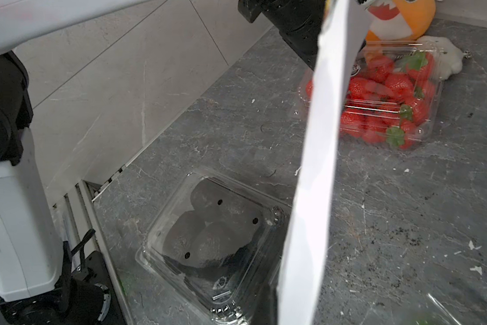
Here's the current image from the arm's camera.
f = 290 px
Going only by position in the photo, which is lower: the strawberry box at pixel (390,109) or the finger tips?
the finger tips

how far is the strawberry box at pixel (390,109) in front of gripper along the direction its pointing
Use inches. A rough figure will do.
13

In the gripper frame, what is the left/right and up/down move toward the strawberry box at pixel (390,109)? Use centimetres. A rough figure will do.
right: 15 / down: 8

